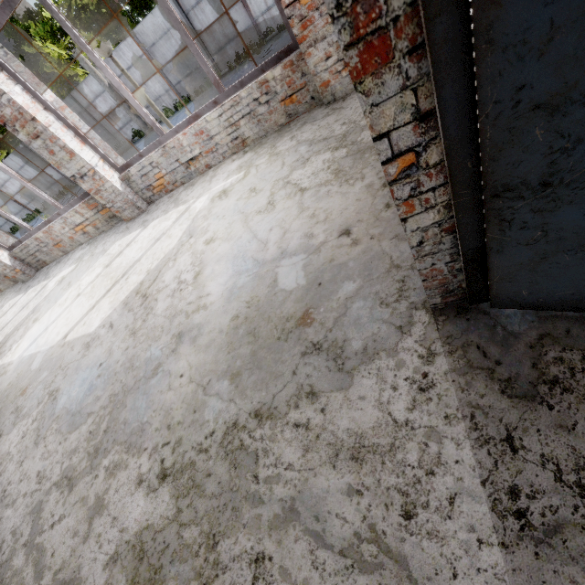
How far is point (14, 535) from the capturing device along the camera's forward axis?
262cm

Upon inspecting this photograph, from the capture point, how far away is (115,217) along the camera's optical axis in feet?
20.4

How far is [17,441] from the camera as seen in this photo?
3475 millimetres

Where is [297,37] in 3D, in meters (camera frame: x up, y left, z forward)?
(3.10, -0.06, 3.56)

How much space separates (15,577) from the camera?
234cm

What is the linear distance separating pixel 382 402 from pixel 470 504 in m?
0.55

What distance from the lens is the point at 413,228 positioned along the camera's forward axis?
1.28 metres

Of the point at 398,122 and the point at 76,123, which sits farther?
the point at 76,123

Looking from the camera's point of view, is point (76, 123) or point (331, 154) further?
point (76, 123)

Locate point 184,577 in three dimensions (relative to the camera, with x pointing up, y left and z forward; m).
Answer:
(-1.64, 0.62, 1.68)

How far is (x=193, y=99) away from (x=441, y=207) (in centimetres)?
1984

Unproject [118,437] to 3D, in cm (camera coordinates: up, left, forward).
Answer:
(-130, 156, 262)

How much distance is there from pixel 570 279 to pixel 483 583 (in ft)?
4.15

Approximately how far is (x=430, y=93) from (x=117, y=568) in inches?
120

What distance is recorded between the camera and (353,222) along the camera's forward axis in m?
2.57

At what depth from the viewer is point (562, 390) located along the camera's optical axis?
1.29 metres

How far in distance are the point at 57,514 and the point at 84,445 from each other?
0.52 metres

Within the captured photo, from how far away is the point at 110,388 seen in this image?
10.2ft

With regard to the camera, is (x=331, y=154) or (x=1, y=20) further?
(x=1, y=20)

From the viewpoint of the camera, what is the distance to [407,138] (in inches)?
38.4

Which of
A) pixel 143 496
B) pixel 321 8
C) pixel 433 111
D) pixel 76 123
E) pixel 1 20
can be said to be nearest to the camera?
pixel 433 111

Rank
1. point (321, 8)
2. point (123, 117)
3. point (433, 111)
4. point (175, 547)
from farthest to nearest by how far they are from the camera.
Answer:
point (123, 117) → point (321, 8) → point (175, 547) → point (433, 111)

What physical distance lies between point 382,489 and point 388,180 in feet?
4.68
